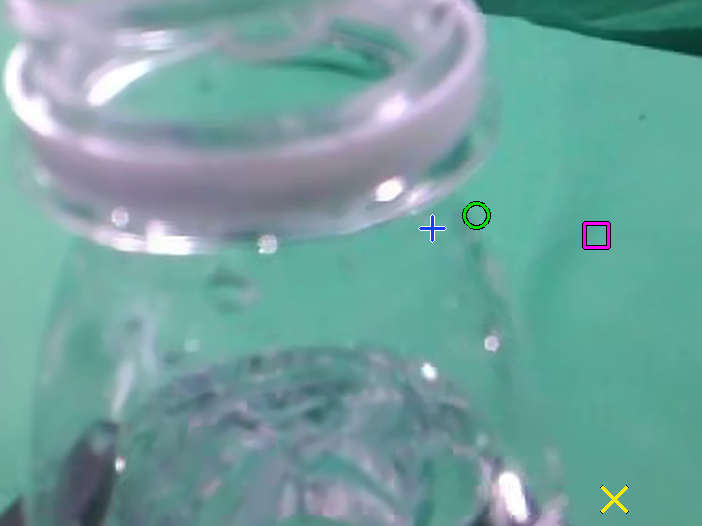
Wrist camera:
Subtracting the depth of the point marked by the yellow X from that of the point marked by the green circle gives 10.4 cm.
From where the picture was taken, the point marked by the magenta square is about 33.4 cm away.
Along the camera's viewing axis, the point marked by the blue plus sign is 34.1 cm out.
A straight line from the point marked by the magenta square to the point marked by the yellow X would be 11.6 cm long.
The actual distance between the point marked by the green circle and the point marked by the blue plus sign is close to 2.0 cm.
